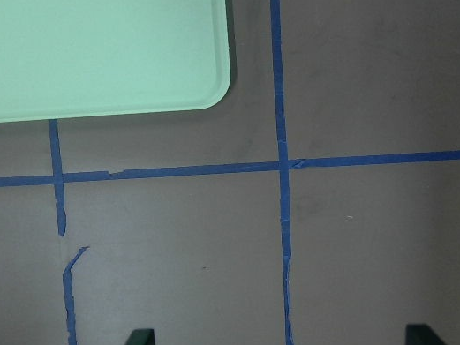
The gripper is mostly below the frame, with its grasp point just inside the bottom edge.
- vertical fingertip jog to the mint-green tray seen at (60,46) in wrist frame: up by 18 centimeters
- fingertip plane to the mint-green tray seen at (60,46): 28 centimeters
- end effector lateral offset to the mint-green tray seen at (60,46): left by 21 centimeters
